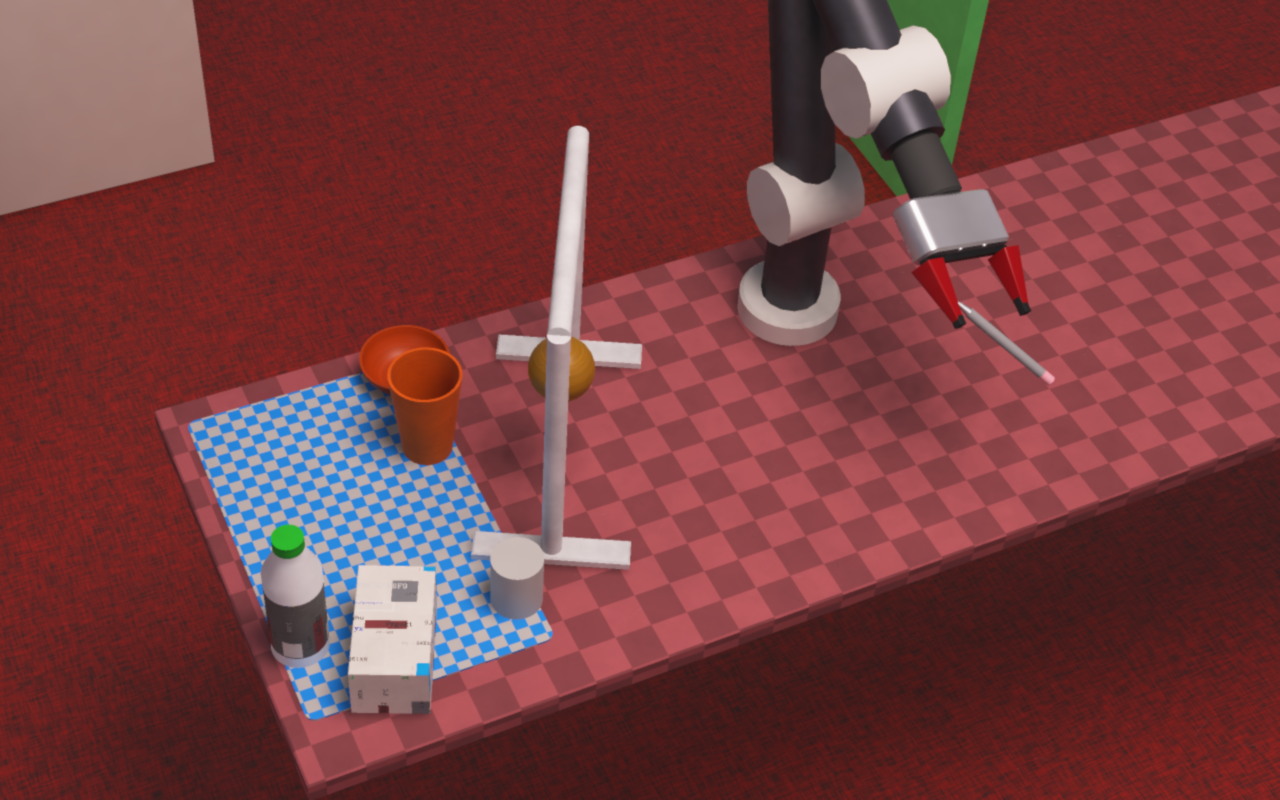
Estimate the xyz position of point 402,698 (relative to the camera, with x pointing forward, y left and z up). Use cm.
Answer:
(186.4, 22.3, -28.0)

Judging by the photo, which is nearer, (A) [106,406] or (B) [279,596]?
(B) [279,596]

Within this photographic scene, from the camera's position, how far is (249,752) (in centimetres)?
276.4

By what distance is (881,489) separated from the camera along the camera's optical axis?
210.6cm

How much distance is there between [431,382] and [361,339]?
1.253 m

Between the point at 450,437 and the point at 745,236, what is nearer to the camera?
the point at 450,437

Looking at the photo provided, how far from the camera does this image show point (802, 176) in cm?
209.4

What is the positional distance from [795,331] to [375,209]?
4.835 ft

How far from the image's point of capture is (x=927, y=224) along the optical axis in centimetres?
188.1

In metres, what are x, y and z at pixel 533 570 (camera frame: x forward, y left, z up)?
(1.925, 0.103, -0.165)

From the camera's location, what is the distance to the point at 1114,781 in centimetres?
280.9

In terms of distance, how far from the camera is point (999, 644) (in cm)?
295.8

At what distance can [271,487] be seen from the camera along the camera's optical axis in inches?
81.08

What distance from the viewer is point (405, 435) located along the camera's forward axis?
206.0 centimetres

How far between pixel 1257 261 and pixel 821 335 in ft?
1.833

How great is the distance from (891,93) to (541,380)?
0.437 metres

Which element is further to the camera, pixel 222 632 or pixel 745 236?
pixel 745 236
